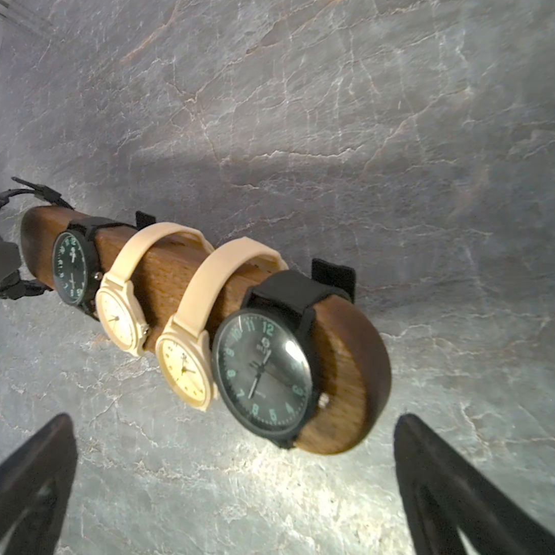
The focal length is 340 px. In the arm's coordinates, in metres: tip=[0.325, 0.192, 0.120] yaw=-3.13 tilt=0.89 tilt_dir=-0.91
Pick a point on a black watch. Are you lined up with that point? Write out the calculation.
Black watch: at (265, 353)
Where the gripper would land if lowered vertically: (266, 422)
Error right in the picture ≈ 0.001 m
Error up in the picture ≈ 0.020 m
Picture right, in the arm's axes = (cos(yaw), sin(yaw)) = (cos(-3.13), sin(-3.13)) = (-1.000, -0.012)
Picture up, in the arm's axes = (-sin(yaw), cos(yaw)) = (0.012, -1.000)
Move = error right × picture right + error up × picture up = 0.001 × (-1.000, -0.012) + 0.020 × (0.012, -1.000) = (-0.001, -0.020) m
Goal = tip + move = (0.325, 0.192) + (-0.001, -0.020) = (0.324, 0.172) m
Distance to move = √((-0.001)² + (-0.020)²) = 0.02002 m
Lined up (within 0.02 m)? 0.02002 ≥ 0.02, so no
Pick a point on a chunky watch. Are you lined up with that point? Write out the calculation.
Chunky watch: at (119, 308)
Where the gripper would land if lowered vertically: (266, 422)
Error right in the picture ≈ -0.076 m
Error up in the picture ≈ 0.034 m
Picture right, in the arm's axes = (cos(yaw), sin(yaw)) = (cos(-3.13), sin(-3.13)) = (-1.000, -0.012)
Picture up, in the arm's axes = (-sin(yaw), cos(yaw)) = (0.012, -1.000)
Move = error right × picture right + error up × picture up = -0.076 × (-1.000, -0.012) + 0.034 × (0.012, -1.000) = (0.076, -0.033) m
Goal = tip + move = (0.325, 0.192) + (0.076, -0.033) = (0.401, 0.159) m
Distance to move = √(0.076² + (-0.033)²) = 0.083 m
Lined up (within 0.02 m)? 0.083 ≥ 0.02, so no
